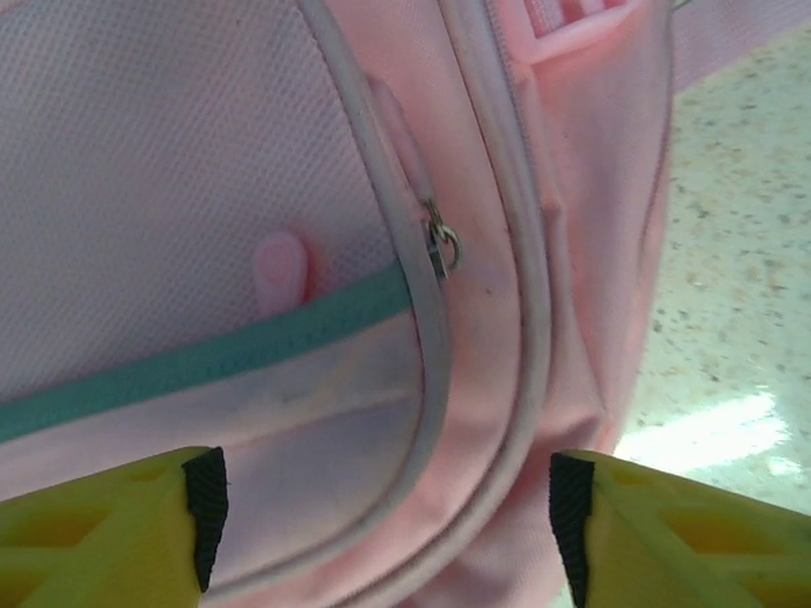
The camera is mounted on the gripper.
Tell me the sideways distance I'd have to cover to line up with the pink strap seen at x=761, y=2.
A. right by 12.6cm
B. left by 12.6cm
A
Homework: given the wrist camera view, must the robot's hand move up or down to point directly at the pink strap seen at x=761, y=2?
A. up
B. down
A
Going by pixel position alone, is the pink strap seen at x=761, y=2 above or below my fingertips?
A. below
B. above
B
